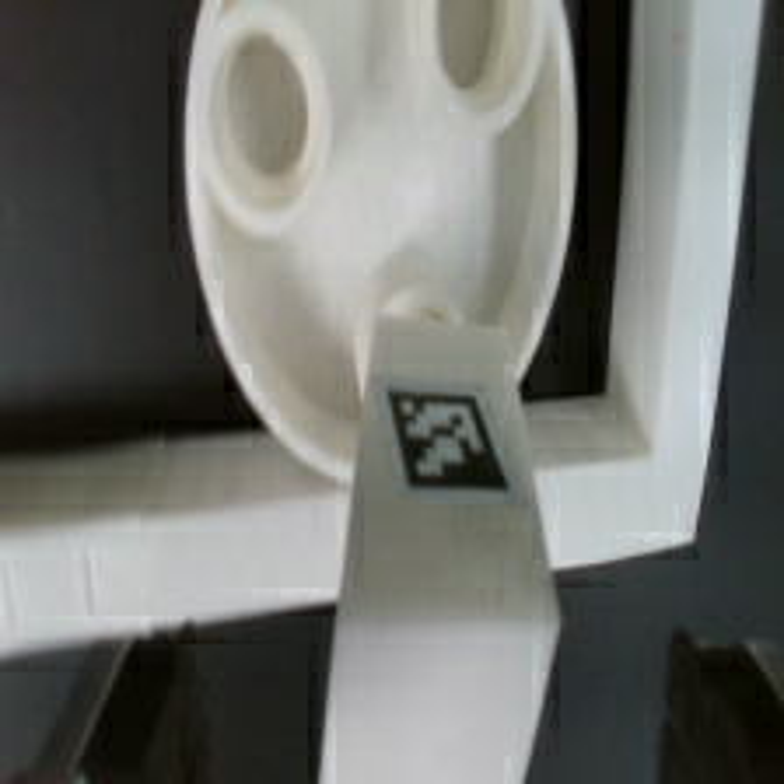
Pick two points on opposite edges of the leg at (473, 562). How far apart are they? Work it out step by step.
True size: about 3.3 cm
Edge pixels: (348, 547), (549, 571)
Size in pixels = sqrt((549 - 348)^2 + (571 - 547)^2) = 202 px
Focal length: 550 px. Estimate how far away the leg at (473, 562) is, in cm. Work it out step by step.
Distance from the camera = focal length * true size / size in pixels = 550 * 3.3 / 202 = 9.0 cm
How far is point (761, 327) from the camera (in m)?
0.209
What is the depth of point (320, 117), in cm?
13.9
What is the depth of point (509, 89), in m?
0.148
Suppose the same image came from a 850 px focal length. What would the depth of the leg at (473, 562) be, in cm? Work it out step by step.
Distance from the camera = focal length * true size / size in pixels = 850 * 3.3 / 202 = 13.9 cm
